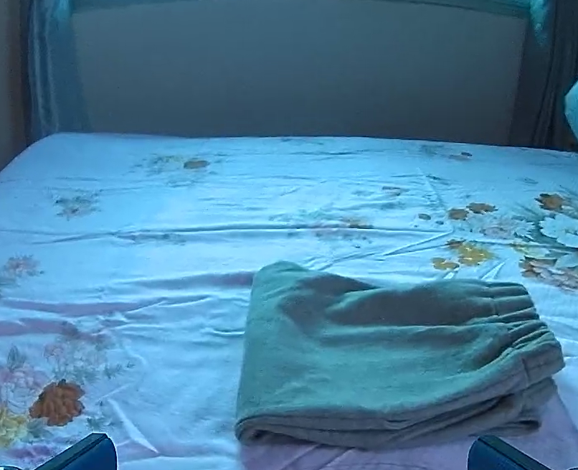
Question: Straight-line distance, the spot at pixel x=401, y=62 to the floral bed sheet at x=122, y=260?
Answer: 1.288 m

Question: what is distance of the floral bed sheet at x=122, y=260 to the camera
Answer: 0.754 m

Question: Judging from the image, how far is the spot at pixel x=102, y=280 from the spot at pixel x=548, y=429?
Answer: 0.580 m

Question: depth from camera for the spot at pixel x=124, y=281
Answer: 0.695 m

